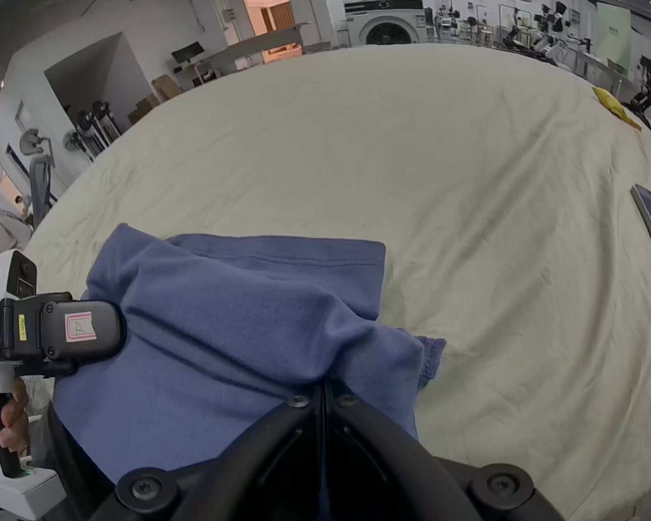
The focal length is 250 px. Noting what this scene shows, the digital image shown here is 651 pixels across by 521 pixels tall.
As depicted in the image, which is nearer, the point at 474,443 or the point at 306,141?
the point at 474,443

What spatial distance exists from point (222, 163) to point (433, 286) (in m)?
0.244

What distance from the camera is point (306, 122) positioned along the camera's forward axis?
268 millimetres

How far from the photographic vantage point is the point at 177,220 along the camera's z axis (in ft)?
0.674

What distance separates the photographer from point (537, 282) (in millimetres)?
106

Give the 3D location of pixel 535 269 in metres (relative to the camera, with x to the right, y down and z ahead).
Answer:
(0.120, 0.003, 0.111)

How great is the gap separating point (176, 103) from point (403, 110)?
3.107 ft

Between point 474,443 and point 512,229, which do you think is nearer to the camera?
point 474,443

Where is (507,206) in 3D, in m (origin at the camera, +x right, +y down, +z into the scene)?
(0.124, -0.039, 0.140)

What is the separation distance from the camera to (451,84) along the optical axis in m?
0.291

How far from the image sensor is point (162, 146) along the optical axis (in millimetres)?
381

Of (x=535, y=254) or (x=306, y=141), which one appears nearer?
(x=535, y=254)

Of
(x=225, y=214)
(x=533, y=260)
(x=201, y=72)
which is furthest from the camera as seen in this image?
(x=201, y=72)

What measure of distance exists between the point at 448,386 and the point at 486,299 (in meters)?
0.049

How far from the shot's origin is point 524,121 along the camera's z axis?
0.203 meters

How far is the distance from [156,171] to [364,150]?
0.301m

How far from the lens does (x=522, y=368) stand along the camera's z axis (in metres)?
0.087

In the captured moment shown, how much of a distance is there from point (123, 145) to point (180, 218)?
71.3cm

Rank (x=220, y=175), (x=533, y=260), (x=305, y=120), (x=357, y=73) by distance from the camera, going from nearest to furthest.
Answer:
(x=533, y=260)
(x=220, y=175)
(x=305, y=120)
(x=357, y=73)

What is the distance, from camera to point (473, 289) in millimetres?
117

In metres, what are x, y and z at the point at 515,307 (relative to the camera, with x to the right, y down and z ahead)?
(0.098, 0.023, 0.104)

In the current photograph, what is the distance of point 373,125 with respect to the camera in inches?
9.18

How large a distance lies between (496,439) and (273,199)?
0.205 metres
